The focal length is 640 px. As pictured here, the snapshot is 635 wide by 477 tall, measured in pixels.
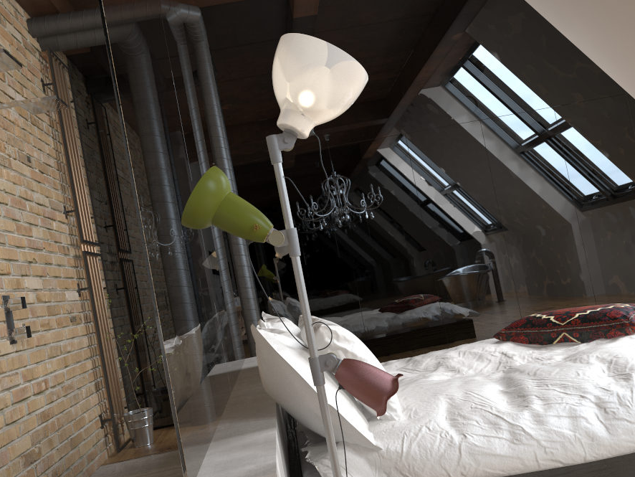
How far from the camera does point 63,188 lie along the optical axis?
450 centimetres

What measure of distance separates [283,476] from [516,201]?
412 cm

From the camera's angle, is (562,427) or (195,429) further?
(562,427)

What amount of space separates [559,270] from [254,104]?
2.94 meters

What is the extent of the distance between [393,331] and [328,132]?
1.75 m

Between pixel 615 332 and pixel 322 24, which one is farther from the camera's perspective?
pixel 322 24

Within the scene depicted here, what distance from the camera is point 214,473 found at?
5.30 feet

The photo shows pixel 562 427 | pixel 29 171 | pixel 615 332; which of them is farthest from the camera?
pixel 29 171

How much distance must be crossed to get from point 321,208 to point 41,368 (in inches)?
102

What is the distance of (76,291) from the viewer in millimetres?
4374

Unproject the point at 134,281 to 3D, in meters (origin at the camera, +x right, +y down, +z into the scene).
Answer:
(-1.49, 0.35, 5.17)

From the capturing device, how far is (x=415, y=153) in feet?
17.7

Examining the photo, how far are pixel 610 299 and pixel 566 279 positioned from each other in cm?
42

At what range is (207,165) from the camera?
13.7 feet

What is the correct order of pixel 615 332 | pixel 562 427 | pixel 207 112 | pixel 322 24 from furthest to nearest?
pixel 322 24, pixel 207 112, pixel 615 332, pixel 562 427

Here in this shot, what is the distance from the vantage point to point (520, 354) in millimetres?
3042

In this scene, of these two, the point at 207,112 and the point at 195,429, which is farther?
the point at 207,112

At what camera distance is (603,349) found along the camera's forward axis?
264 centimetres

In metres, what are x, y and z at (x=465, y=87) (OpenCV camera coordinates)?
(1.27, -1.29, 5.48)

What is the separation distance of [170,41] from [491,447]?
2412 millimetres

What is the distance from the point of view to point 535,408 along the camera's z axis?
2.15 m

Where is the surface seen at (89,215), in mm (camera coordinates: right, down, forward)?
(-1704, -172, 4752)

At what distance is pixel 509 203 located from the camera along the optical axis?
17.8 feet
